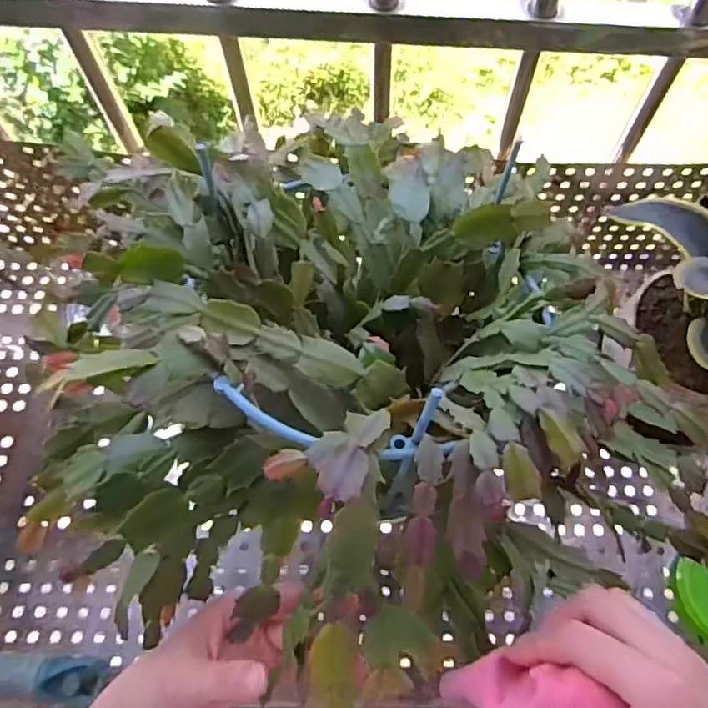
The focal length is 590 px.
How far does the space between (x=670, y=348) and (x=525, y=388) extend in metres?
0.264

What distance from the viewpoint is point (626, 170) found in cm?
50.8

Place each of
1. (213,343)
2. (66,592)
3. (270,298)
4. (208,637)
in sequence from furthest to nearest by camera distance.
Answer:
(66,592) > (208,637) > (270,298) > (213,343)

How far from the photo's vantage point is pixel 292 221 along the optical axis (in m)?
0.354

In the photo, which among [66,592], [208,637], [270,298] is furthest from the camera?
[66,592]

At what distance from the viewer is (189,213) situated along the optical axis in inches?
12.19

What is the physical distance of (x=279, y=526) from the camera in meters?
0.347

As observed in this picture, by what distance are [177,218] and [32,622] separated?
1.341 ft

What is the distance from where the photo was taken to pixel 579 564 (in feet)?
1.162

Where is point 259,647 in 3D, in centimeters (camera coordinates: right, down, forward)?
(-5.5, 17.6, 38.2)

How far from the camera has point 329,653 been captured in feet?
0.912

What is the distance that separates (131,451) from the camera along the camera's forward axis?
346 millimetres

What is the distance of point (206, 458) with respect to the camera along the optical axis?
0.344m

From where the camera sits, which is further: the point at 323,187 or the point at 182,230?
the point at 323,187

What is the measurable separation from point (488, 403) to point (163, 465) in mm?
181

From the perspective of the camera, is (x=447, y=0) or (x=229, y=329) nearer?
(x=229, y=329)

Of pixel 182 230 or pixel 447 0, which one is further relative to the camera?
pixel 447 0

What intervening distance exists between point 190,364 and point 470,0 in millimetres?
313

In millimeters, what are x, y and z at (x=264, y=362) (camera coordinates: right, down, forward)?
(-45, 3, 314)

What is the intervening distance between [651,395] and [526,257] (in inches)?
4.22

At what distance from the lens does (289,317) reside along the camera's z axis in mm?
344

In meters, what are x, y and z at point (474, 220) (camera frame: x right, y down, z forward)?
(0.072, -0.081, 0.341)

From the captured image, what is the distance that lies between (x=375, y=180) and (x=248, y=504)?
0.697 feet
